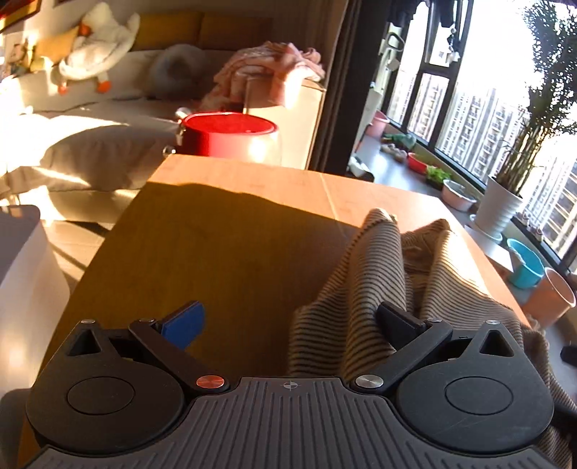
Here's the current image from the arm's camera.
round red tub (x, y):
227,139
farther from viewpoint the surface at 439,147 vs the surface at 450,276:
surface at 439,147
the surface at 443,30 depth from viewpoint (mm):
2009
